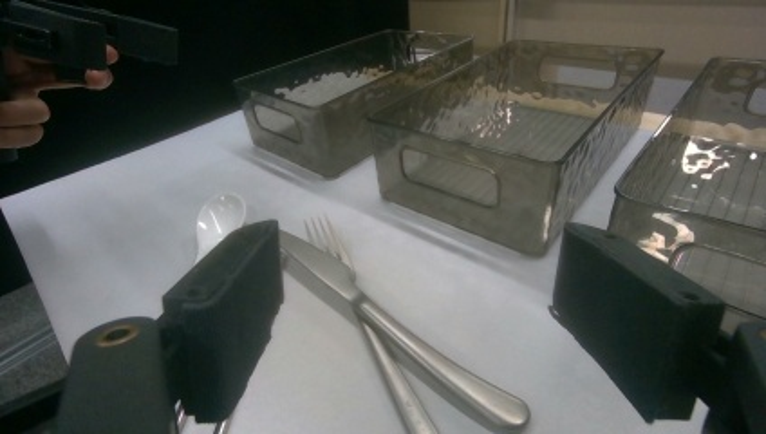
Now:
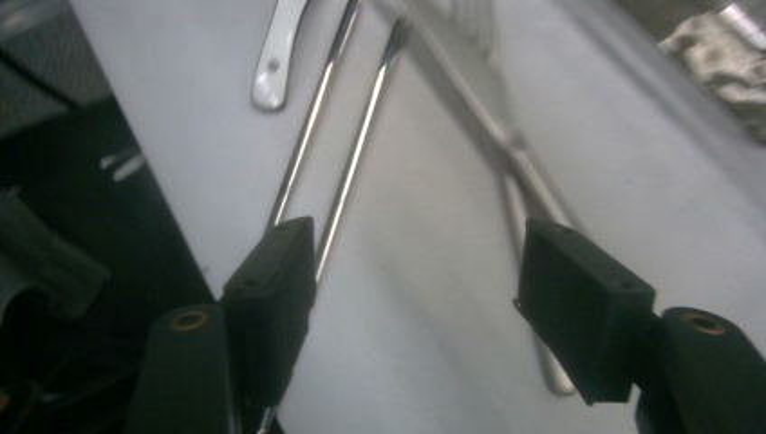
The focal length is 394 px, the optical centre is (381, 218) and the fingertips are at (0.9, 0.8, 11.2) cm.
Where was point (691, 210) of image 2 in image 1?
[503, 309]
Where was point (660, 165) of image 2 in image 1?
[473, 288]
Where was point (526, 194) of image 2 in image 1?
[376, 331]
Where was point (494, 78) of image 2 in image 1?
[339, 267]
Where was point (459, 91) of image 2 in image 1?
[322, 281]
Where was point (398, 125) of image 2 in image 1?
[288, 313]
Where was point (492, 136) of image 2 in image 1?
[344, 301]
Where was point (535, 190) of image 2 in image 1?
[379, 326]
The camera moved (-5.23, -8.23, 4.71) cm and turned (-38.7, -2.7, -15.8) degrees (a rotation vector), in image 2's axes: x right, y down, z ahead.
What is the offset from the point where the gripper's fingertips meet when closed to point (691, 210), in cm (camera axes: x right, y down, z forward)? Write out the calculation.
Match in image 1: (503, 309)
Lens distortion: small
Corrected for the turn = (503, 309) rotated by (38.7, 2.7, 15.8) degrees = (539, 69)
Shift in x = 539 - 691 = -152 px
Pixels from centre = 539 - 381 = 158 px
Depth = (focal length · move right - pixels from centre · move ahead) / shift = (394 · (-5.23) - 158 · 4.71) / (-152) = (-2060.62 - 744.18) / (-152) = -2804.8 / (-152) = 18.5 cm
Right of the camera = (x - centre x) · depth / focal length = (691 - 381) · 18.5 / 394 = 14.6 cm
Down from the camera = (y - centre y) · depth / focal length = (210 - 218) · 18.5 / 394 = -0.4 cm
From the fingertips = (right, down, depth) - fingertips = (14.6, -0.4, 18.5) - (0.9, 0.8, 11.2) = (13.7, -1.2, 7.3) cm
Would the fingertips close on that exact spot? no
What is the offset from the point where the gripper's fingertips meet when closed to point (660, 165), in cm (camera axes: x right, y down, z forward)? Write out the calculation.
Match in image 1: (473, 288)
Lens distortion: small
Corrected for the turn = (473, 288) rotated by (38.7, 2.7, 15.8) degrees = (518, 36)
Shift in x = 518 - 660 = -142 px
Pixels from centre = 518 - 381 = 137 px
Depth = (focal length · move right - pixels from centre · move ahead) / shift = (394 · (-5.23) - 137 · 4.71) / (-142) = (-2060.62 - 645.27) / (-142) = -2705.89 / (-142) = 19.1 cm
Right of the camera ≈ 13.7 cm
Down from the camera ≈ -2.6 cm
From the fingertips = (right, down, depth) - fingertips = (13.7, -2.6, 19.1) - (0.9, 0.8, 11.2) = (12.8, -3.4, 7.9) cm
Would the fingertips close on that exact spot? no
